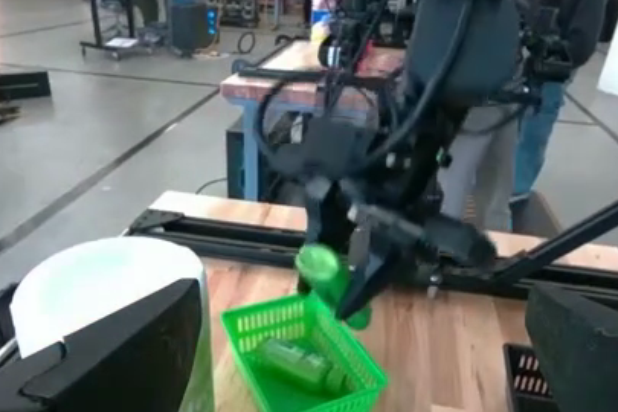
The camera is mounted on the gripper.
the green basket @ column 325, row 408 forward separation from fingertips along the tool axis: 26 cm.
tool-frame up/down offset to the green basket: Down by 24 cm.
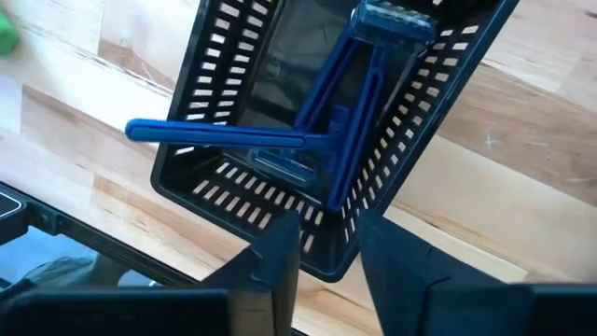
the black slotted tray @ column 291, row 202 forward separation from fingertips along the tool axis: 7 cm.
